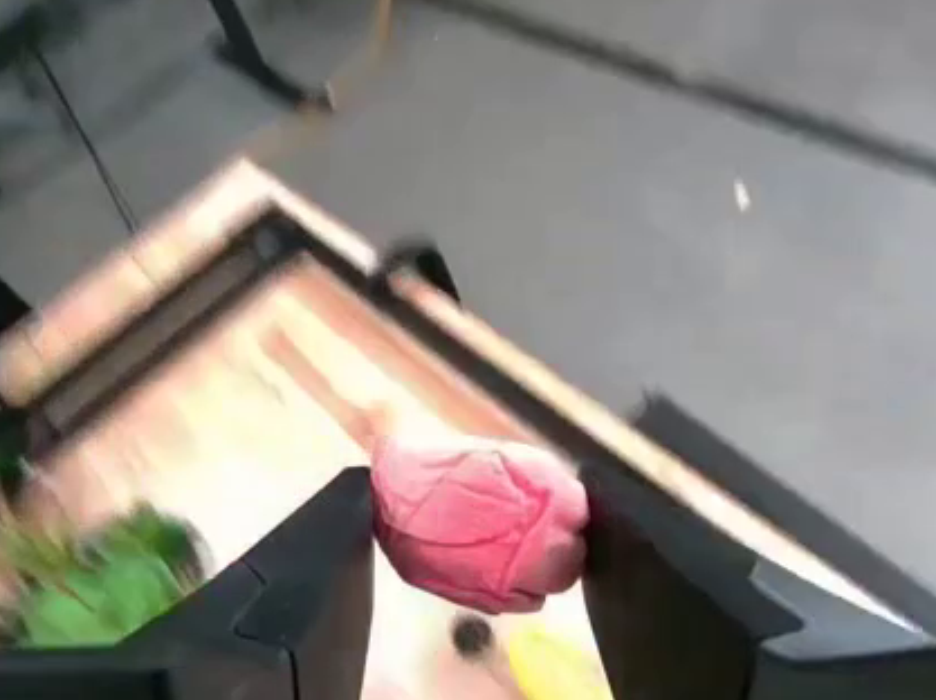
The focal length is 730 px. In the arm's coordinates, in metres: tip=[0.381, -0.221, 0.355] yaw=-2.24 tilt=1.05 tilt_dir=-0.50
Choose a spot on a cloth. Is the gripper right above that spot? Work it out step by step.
Cloth: pixel (479, 496)
Going straight down, the gripper lands at: (486, 497)
Error right in the picture ≈ 0.001 m
Error up in the picture ≈ -0.007 m
Picture right, in the arm's axes = (cos(yaw), sin(yaw)) = (cos(-2.24), sin(-2.24)) = (-0.620, -0.784)
Picture up, in the arm's axes = (-sin(yaw), cos(yaw)) = (0.784, -0.620)
Move = error right * picture right + error up * picture up = 0.001 * (-0.620, -0.784) + (-0.007) * (0.784, -0.620) = (-0.006, 0.004) m
Goal = tip + move = (0.381, -0.221) + (-0.006, 0.004) = (0.375, -0.217) m
Length of the move = sqrt((-0.006)^2 + 0.004^2) = 0.007 m
Lined up (within 0.02 m)? 0.007 < 0.02, so yes
